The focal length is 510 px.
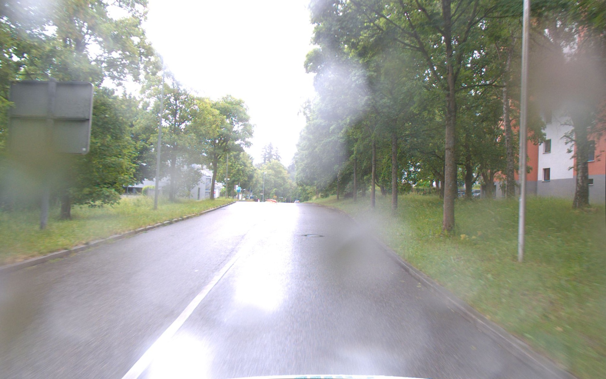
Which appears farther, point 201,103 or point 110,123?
point 201,103

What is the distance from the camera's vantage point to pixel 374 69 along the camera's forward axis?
2190 centimetres

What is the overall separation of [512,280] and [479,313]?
1.68 meters

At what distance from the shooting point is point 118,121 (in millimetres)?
20903

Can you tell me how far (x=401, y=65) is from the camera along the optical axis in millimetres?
16483

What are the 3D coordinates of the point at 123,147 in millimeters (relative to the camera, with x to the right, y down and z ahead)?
(-7667, -1548, 21180)

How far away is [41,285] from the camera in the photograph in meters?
7.56

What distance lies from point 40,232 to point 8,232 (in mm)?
712

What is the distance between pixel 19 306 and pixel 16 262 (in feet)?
11.3

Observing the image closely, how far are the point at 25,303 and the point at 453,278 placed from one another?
19.8ft

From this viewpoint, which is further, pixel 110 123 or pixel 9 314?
pixel 110 123

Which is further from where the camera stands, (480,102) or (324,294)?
(480,102)

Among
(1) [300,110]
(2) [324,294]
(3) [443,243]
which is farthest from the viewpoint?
(1) [300,110]

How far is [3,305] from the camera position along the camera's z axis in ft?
20.2

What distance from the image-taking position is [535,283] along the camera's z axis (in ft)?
23.7

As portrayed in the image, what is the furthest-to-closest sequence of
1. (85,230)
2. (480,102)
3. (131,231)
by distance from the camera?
(480,102)
(131,231)
(85,230)

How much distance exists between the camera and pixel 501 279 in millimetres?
7380

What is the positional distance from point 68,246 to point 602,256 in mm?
10781

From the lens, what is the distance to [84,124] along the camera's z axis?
48.4 ft

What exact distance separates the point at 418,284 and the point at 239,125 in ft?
148

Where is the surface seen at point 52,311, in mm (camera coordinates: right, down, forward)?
(-2949, 1377, 5889)

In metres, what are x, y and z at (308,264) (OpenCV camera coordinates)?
(0.01, 1.49, 10.25)

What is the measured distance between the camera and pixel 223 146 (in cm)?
5182
